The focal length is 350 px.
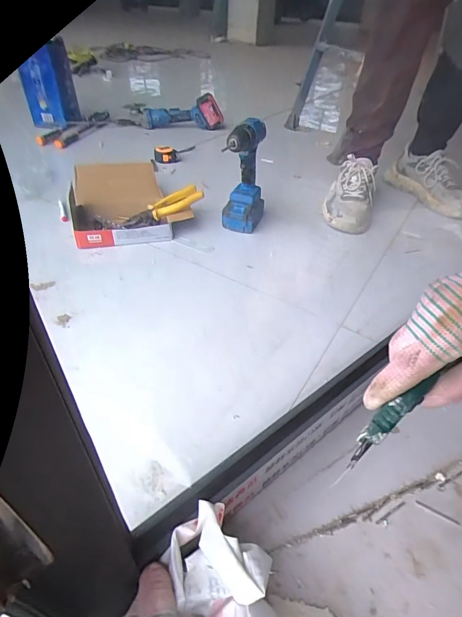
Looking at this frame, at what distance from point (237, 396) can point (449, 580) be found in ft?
0.97

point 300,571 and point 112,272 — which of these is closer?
point 300,571

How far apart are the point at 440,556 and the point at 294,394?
23.3 cm

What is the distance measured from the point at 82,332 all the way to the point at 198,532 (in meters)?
0.39

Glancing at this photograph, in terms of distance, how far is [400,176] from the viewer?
1.11m

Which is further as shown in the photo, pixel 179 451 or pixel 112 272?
pixel 112 272

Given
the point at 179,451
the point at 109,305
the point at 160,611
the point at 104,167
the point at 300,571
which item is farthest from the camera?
the point at 104,167

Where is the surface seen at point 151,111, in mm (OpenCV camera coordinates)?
(-326, -806, 1454)

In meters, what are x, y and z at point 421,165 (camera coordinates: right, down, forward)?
(0.549, -0.412, 1.021)

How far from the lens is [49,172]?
105.2 centimetres

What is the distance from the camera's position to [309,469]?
42.8cm

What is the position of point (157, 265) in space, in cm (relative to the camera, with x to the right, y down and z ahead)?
(-15.4, -9.0, 74.3)

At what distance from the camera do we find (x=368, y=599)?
13.34 inches

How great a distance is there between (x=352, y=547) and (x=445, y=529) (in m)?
0.11

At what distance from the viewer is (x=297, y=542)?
0.37 metres

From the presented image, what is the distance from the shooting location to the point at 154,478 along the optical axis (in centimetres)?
41.4

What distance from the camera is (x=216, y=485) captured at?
0.33 meters

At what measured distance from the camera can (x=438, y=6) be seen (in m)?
0.74

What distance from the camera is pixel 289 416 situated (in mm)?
387

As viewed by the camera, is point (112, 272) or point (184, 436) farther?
point (112, 272)

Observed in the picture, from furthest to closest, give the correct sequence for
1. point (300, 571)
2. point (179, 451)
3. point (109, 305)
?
1. point (109, 305)
2. point (179, 451)
3. point (300, 571)

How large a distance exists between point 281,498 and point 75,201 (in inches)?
30.01

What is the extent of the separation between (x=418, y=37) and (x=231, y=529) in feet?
3.29
